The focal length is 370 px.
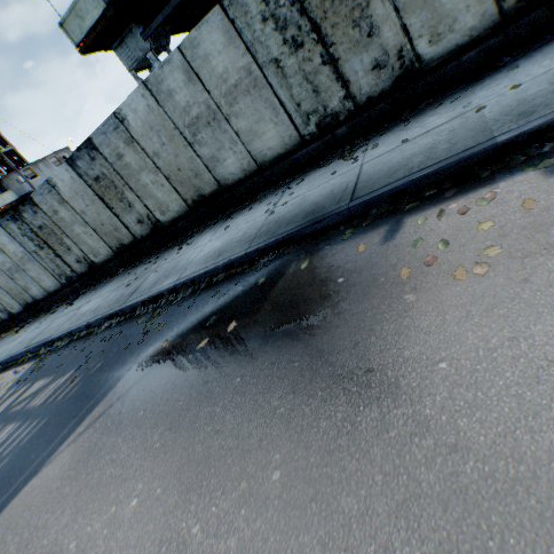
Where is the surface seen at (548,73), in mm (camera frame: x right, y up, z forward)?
(3293, 2473, 4383)

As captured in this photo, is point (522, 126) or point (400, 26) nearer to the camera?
point (522, 126)

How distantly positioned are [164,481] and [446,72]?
22.8 ft

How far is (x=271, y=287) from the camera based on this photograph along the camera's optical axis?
476 cm

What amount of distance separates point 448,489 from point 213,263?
513 centimetres

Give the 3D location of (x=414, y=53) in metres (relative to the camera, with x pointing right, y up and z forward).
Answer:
(2.30, 3.75, 5.98)

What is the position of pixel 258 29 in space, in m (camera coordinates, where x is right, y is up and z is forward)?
(-0.35, 4.51, 6.42)

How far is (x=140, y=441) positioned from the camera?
149 inches

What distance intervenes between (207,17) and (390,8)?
3.27m

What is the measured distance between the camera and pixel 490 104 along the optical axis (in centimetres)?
469

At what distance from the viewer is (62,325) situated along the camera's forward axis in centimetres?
1047

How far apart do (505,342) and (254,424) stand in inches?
74.3

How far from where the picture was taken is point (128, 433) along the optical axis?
4031mm

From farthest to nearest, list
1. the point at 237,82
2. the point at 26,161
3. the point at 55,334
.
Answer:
the point at 26,161, the point at 55,334, the point at 237,82

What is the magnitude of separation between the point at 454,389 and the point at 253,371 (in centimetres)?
187

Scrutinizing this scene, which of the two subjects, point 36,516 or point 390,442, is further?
point 36,516

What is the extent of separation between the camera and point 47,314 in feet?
47.6

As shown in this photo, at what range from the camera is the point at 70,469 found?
416cm

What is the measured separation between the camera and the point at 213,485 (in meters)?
2.74

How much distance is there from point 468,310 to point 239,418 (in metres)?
1.99

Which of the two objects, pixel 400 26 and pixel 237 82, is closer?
pixel 400 26

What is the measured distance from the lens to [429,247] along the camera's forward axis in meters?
3.43

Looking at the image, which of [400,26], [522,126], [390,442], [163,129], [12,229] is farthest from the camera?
[12,229]
